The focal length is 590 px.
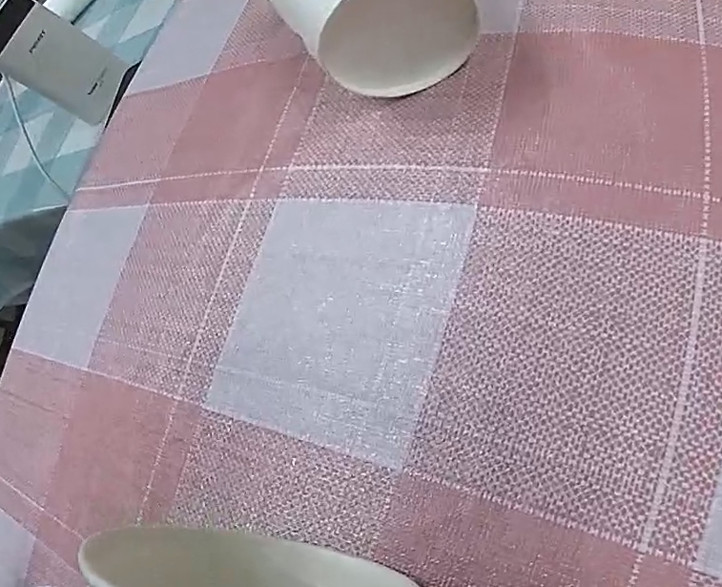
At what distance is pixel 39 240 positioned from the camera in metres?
0.571

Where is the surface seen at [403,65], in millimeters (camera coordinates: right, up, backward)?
(16, 75, -181)

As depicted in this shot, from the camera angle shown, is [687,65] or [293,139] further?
[293,139]

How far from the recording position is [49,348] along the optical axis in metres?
0.241

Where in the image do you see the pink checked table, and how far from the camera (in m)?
(632, 363), 0.128 m

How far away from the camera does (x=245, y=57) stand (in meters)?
0.254

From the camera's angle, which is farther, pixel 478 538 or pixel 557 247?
pixel 557 247

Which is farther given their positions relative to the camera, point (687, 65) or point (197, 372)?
point (197, 372)

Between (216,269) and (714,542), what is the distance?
174 millimetres

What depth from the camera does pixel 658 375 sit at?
0.404 ft

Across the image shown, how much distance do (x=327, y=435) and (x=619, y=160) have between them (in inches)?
4.43

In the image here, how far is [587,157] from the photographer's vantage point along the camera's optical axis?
0.155 metres

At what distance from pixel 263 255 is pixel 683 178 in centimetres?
13.2

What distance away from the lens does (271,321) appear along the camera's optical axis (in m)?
0.182

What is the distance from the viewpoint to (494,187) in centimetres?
16.4

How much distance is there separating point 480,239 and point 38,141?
586 mm

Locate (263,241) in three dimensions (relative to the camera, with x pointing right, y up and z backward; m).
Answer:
(-0.032, 0.018, -0.198)

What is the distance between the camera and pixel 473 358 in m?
0.146
